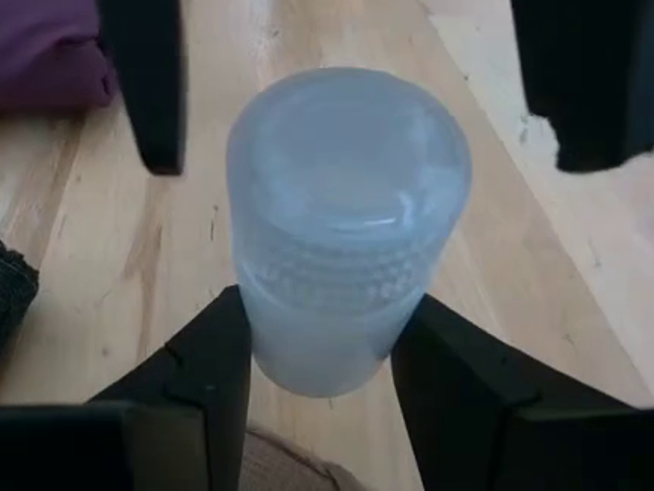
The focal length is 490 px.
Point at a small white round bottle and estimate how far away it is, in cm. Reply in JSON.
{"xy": [346, 219], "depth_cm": 6.2}
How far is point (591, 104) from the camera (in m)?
0.06
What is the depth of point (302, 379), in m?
0.10
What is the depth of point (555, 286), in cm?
21.2
